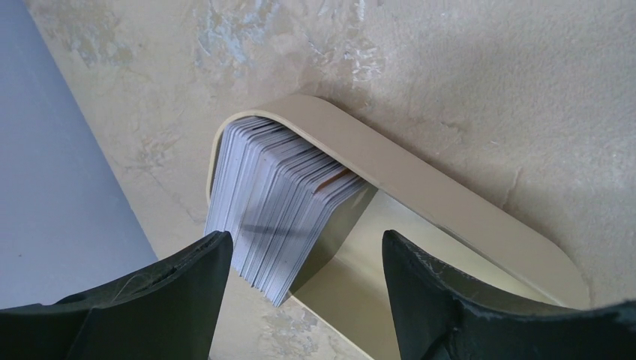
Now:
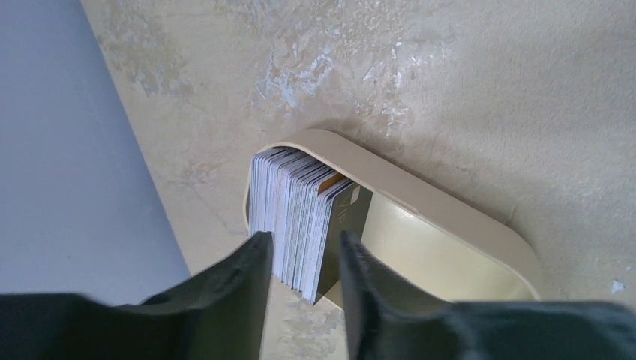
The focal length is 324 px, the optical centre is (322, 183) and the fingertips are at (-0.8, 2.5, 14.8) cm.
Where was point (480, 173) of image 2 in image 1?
[473, 128]
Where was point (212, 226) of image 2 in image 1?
[175, 214]
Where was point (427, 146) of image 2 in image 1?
[403, 97]
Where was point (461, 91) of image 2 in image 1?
[443, 14]
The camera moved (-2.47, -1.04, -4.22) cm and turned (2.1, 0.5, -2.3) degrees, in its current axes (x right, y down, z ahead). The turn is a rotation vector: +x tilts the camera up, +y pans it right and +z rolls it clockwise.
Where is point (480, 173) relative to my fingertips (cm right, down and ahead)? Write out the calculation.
Match in image 1: (473, 128)
Lens distortion: small
With the camera's turn undone = (473, 128) rotated by (-2.1, -0.5, 2.3) degrees = (471, 146)
Parallax in y = 146 - 173 = -27 px
Pixels from centre = 146 - 183 = -37 px
Depth = (focal length * move down - pixels from centre * move ahead) / parallax = (324 * (-1.04) - (-37) * (-4.22)) / (-27) = (-336.96 - 156.14) / (-27) = -493.1 / (-27) = 18.3 cm
Right of the camera = (x - centre x) * depth / focal length = (480 - 322) * 18.3 / 324 = 8.9 cm
Down from the camera = (y - centre y) * depth / focal length = (173 - 183) * 18.3 / 324 = -0.6 cm
Offset = (right, down, depth) - fingertips = (8.9, -0.6, 18.3) - (-0.8, 2.5, 14.8) = (9.7, -3.1, 3.5) cm
Would closing now pinch that exact spot? no
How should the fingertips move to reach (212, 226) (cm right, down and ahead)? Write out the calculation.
Match in image 1: (175, 214)
Lens distortion: small
With the camera's turn undone = (175, 214) rotated by (-2.1, -0.5, 2.3) degrees = (170, 220)
Parallax in x = 170 - 212 = -42 px
Pixels from centre = 170 - 322 = -152 px
Depth = (focal length * move right - pixels from centre * move ahead) / parallax = (324 * (-2.47) - (-152) * (-4.22)) / (-42) = (-800.28 - 641.44) / (-42) = -1441.72 / (-42) = 34.3 cm
Right of the camera ≈ -11.8 cm
Down from the camera ≈ 4.6 cm
Offset = (right, down, depth) - fingertips = (-11.8, 4.6, 34.3) - (-0.8, 2.5, 14.8) = (-11.0, 2.1, 19.5) cm
Would closing now pinch that exact spot? no
